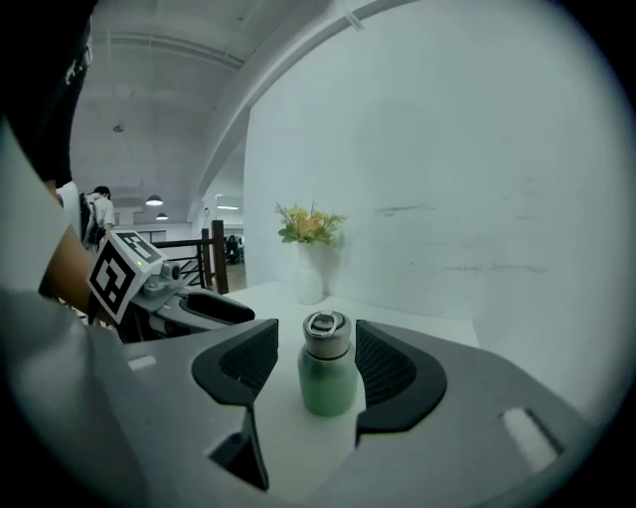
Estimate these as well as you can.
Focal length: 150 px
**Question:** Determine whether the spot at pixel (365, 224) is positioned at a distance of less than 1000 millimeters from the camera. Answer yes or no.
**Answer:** yes

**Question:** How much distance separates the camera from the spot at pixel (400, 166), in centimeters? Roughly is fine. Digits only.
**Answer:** 36

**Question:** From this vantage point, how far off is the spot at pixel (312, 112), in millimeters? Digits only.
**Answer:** 534

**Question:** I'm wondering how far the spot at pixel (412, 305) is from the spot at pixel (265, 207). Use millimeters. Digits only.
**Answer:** 805

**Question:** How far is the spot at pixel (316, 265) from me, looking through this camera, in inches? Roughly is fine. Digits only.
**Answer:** 20

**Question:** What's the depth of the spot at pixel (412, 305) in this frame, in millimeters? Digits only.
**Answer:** 366

